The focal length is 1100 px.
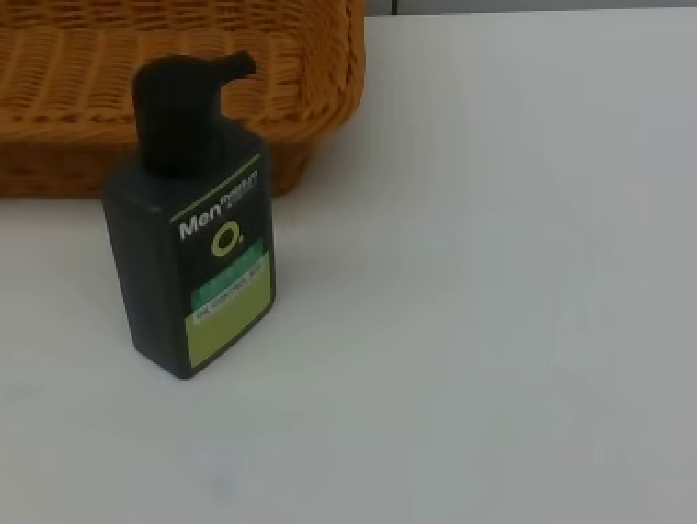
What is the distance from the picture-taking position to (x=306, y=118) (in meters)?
0.511

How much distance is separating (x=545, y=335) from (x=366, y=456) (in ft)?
0.340

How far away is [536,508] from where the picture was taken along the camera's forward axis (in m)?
0.444

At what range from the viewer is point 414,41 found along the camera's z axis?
657 mm

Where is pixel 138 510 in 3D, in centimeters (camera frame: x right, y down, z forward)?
(-8.5, 10.1, 44.5)

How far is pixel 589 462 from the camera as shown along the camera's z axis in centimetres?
45.8

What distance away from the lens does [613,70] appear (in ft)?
2.079

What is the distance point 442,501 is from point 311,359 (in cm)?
9.1

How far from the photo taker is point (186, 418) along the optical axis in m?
0.476

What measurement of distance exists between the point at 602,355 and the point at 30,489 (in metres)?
0.254

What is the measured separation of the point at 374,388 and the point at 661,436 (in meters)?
0.121

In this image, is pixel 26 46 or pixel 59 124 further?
pixel 26 46

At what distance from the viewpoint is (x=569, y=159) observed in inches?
23.02

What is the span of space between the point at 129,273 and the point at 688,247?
266 mm

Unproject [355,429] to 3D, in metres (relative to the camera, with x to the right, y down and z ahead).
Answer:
(0.003, 0.072, 0.471)

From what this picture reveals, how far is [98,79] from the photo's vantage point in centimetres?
64.0

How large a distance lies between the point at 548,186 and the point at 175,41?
242 millimetres

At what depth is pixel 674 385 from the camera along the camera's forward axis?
1.589ft

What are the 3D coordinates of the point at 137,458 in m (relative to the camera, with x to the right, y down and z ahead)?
(-0.090, 0.083, 0.463)

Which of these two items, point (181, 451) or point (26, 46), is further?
point (26, 46)

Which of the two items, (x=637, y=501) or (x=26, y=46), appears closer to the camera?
(x=637, y=501)
